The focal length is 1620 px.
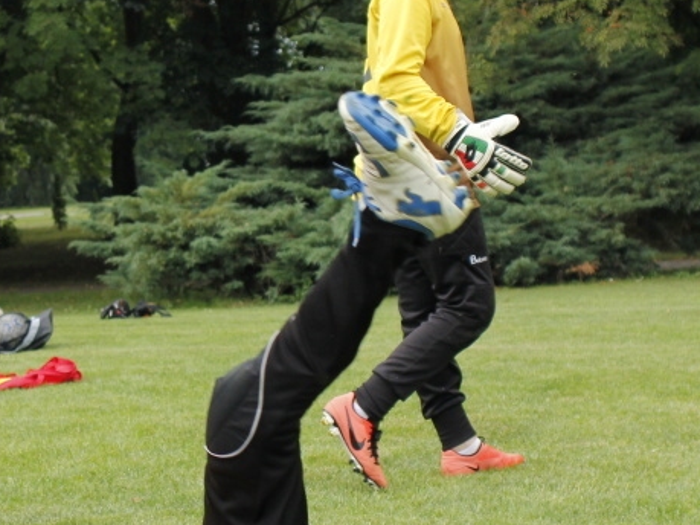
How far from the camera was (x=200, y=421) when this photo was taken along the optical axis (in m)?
8.92

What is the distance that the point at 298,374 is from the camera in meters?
3.29

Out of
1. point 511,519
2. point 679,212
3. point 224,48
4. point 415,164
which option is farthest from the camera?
point 224,48

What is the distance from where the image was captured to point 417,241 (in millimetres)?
3452

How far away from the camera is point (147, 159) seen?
2673 cm

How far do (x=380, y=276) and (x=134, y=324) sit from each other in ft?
45.8

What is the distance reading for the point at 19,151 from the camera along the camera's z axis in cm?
4539

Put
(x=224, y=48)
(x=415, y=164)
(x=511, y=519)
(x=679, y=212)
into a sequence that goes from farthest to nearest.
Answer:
(x=224, y=48) > (x=679, y=212) > (x=511, y=519) > (x=415, y=164)

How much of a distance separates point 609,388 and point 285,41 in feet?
62.4

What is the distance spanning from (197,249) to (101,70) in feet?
22.0

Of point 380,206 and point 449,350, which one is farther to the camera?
point 449,350

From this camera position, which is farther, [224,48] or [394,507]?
[224,48]

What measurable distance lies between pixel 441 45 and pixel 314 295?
3.58m

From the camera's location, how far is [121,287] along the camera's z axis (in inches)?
816

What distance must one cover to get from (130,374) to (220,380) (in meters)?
8.38

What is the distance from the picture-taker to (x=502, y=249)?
20485mm

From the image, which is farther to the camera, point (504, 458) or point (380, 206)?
point (504, 458)

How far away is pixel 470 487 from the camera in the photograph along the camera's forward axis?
679cm

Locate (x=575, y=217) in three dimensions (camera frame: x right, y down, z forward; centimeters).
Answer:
(285, -57, 2070)

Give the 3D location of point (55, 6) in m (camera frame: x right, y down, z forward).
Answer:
(-4.21, -3.65, 23.09)

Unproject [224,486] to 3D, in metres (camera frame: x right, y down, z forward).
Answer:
(-0.26, 0.46, 3.32)

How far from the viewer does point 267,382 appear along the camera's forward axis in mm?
3299

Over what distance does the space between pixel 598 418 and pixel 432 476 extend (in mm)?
1697
